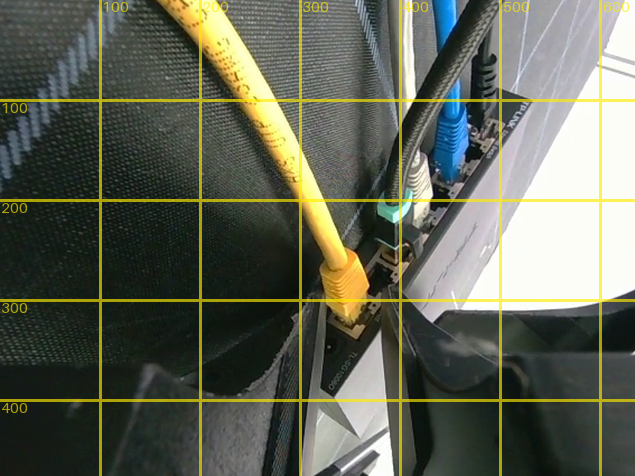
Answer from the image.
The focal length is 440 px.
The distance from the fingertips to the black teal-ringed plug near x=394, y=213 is 1.3 inches.
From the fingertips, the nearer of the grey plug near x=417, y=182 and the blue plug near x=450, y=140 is the grey plug.
